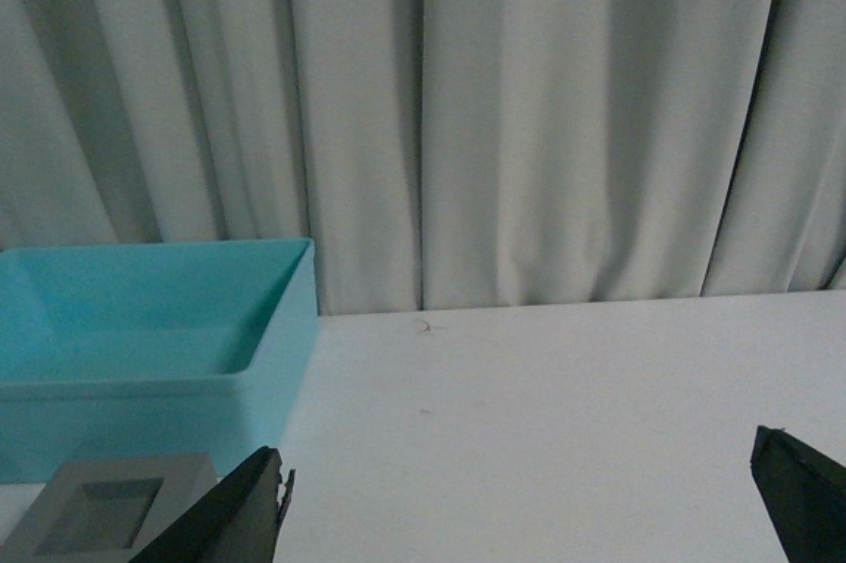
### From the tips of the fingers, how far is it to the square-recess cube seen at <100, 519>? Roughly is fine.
34 cm.

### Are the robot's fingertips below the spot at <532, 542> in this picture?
No.

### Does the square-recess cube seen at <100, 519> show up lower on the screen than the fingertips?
Yes.

